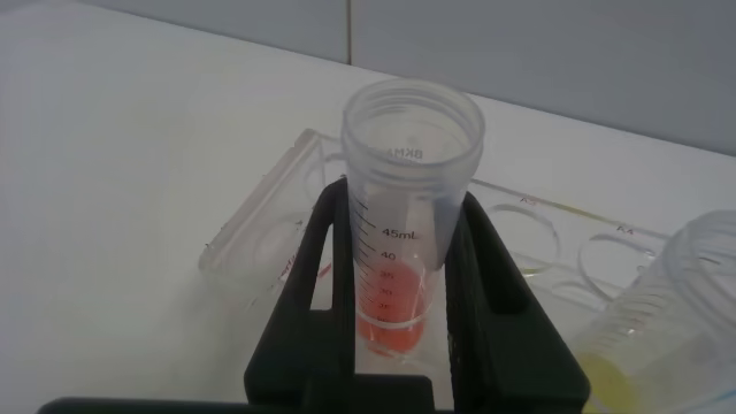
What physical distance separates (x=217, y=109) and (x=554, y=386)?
314mm

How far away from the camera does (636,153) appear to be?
277 millimetres

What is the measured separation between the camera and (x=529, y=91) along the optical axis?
0.999 ft

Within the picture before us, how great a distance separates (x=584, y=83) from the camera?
0.285m

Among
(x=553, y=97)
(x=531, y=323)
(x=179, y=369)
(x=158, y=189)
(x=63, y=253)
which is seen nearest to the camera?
(x=531, y=323)

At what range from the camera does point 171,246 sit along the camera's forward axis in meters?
0.221

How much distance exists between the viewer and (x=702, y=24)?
0.769 ft

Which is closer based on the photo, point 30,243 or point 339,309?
point 339,309

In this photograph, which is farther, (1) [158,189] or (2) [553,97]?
(2) [553,97]

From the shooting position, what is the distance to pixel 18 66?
1.168 ft

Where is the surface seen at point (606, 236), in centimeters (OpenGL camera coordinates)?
(14.8, -1.5, -22.7)

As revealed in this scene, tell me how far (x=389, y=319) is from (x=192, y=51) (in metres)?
0.362

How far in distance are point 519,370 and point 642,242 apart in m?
0.211

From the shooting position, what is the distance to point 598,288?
0.669ft

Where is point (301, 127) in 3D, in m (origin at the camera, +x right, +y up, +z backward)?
(-0.050, 0.067, -0.296)

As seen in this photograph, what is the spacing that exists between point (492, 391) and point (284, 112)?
28.4 cm

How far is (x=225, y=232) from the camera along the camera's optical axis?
0.748 ft

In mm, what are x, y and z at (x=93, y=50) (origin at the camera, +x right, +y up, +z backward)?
(-277, 164, -377)

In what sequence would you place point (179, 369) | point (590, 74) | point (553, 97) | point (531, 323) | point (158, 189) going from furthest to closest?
point (553, 97) → point (590, 74) → point (158, 189) → point (179, 369) → point (531, 323)

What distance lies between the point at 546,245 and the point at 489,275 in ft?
0.505

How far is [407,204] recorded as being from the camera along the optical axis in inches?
3.74

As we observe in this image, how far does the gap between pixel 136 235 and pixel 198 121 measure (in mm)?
115

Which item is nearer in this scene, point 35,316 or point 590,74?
point 35,316
